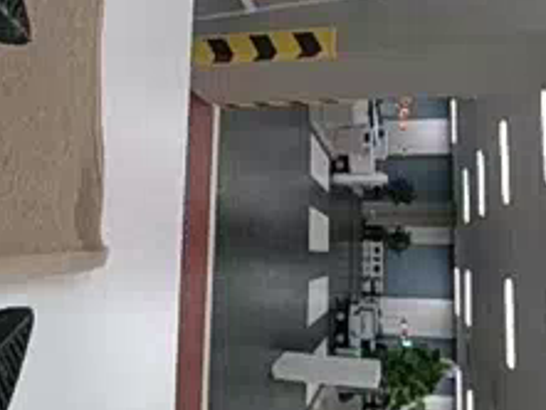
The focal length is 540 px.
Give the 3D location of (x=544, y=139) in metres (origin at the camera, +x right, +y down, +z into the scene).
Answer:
(2.972, -0.727, 6.006)

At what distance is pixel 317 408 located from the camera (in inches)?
255.88

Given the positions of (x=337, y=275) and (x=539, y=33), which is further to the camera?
(x=337, y=275)

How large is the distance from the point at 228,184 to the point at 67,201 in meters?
3.195

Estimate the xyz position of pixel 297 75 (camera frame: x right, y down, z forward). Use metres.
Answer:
(0.110, -0.599, 2.454)

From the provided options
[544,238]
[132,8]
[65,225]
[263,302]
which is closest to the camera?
[65,225]

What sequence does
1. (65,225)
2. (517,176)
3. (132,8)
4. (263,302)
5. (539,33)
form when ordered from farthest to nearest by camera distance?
(517,176) > (263,302) > (539,33) > (132,8) > (65,225)

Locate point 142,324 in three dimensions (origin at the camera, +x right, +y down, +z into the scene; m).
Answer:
(-0.124, 0.112, 0.504)

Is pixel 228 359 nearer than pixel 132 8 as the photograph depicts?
No

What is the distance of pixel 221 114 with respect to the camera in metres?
3.400

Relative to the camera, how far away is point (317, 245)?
7.256 m

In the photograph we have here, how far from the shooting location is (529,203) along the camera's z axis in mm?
6829

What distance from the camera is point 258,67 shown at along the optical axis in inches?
92.81

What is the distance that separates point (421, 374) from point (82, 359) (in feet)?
29.841

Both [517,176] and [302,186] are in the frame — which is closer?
[302,186]

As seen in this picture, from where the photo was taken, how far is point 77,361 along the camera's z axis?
0.401 meters

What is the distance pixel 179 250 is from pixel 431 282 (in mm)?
13366

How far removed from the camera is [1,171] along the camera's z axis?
301 millimetres

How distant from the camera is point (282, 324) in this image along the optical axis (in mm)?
5185

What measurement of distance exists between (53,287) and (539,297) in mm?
6978

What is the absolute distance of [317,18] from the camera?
7.113 ft

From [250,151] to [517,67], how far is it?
2.164 metres

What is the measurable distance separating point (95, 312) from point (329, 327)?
8034 millimetres
